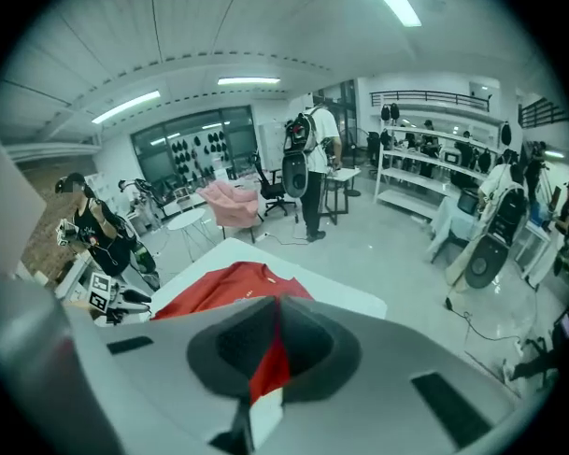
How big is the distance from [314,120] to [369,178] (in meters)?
2.749

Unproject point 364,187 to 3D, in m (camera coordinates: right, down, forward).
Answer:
(1.998, -0.990, 3.185)

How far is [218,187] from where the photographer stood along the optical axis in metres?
2.068

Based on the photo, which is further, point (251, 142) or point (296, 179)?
point (251, 142)

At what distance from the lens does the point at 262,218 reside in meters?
2.502

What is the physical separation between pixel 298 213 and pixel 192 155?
3.484m

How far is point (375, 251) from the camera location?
158.5cm

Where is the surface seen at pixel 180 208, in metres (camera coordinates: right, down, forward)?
(-2.814, -0.511, 3.264)

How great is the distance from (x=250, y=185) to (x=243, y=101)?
2.614 metres

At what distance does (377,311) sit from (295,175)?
1276 mm

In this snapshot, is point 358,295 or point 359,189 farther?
point 359,189

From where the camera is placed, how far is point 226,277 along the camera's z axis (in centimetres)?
51.9

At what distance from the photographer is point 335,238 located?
188.4cm

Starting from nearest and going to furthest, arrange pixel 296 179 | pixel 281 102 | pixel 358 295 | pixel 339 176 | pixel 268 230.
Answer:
pixel 358 295, pixel 296 179, pixel 339 176, pixel 268 230, pixel 281 102

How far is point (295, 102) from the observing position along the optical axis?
12.723ft

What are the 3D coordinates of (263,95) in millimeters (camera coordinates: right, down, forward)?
(-580, -3865, 3191)

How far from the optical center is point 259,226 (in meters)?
2.348

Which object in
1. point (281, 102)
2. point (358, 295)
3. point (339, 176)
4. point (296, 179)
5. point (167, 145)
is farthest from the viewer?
point (281, 102)

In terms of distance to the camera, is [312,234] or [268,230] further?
[268,230]

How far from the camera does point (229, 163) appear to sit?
13.078 ft

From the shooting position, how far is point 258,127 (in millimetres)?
3663

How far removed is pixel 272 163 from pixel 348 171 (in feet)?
8.867

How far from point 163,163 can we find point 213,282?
172.90 inches
